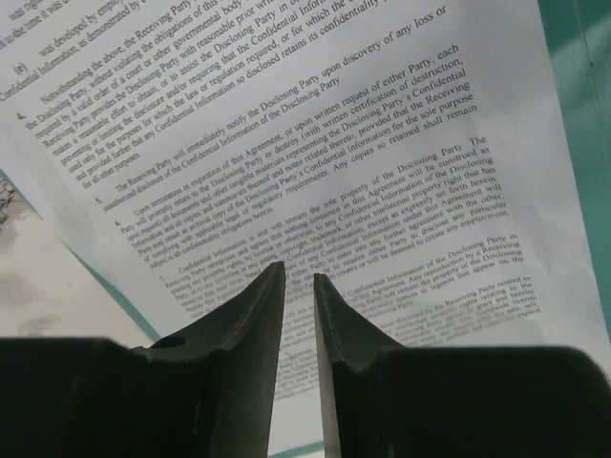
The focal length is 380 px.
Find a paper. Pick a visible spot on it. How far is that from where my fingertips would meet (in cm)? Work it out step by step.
Where the fingertips would meet: at (292, 280), depth ≈ 14.9 cm
Paper: at (374, 143), depth ≈ 15.3 cm
Ahead = object depth − fingertip depth = 15.3 − 14.9 = 0.4 cm
Right of the fingertips ≈ 3.4 cm
Down from the fingertips ≈ -5.6 cm
Straight-line distance = √(ahead² + right² + down²) = √(0.4² + 3.4² + (-5.6)²) = 6.6 cm
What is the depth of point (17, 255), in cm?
19.1
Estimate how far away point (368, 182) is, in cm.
16.0
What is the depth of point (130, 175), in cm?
16.6
